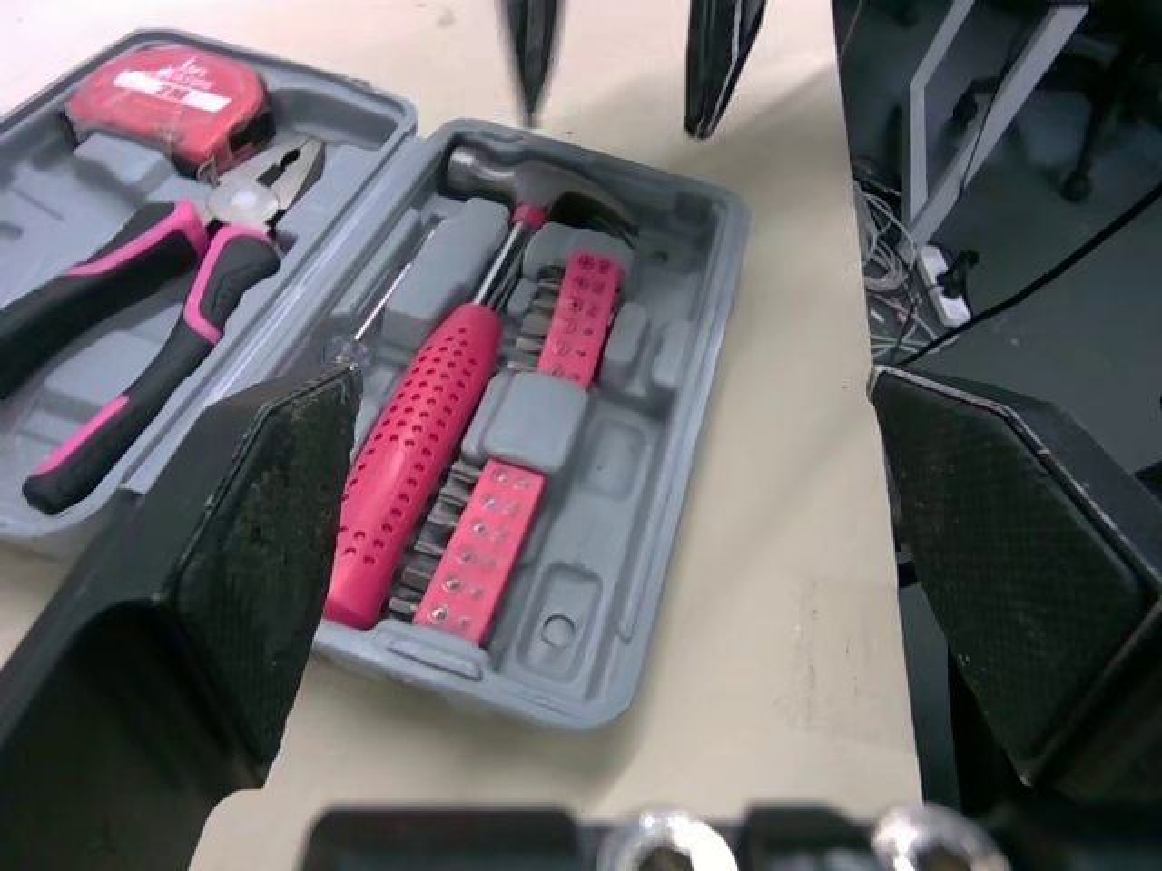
Do you know how wide the bit rack is? Reply in plain English.
To fit around the bit rack, the fingers should spread 0.7 in.
Please, the length of the bit rack? Reply in plain English.
Based on the photo, the length of the bit rack is estimated at 1.7 in.
Range to the bit rack? Reply in plain English.
The photo places the bit rack at a depth of 6.7 in.
